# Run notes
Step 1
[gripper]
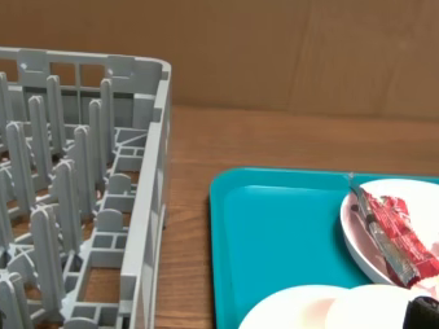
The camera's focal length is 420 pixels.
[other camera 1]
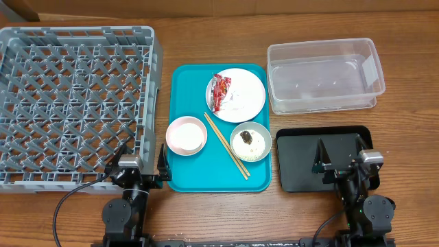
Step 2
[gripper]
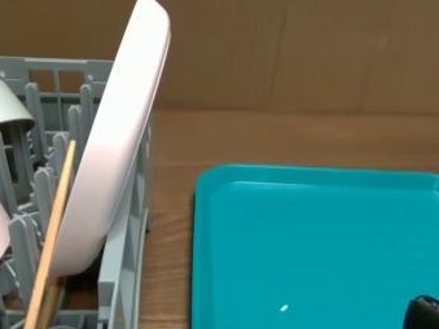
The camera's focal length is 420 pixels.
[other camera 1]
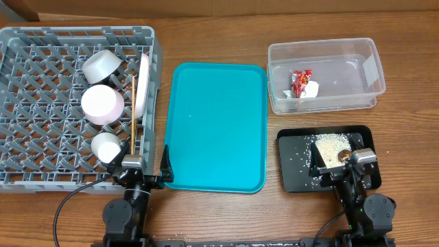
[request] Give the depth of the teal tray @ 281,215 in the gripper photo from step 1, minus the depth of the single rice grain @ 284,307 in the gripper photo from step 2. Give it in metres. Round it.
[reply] 0.10 metres
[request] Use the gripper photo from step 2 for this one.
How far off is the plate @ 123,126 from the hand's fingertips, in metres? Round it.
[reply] 0.11 metres
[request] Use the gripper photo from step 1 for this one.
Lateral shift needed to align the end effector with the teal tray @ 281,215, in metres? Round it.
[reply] Right 0.07 metres
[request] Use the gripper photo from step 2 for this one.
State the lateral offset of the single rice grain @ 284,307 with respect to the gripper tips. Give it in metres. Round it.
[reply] Right 0.06 metres
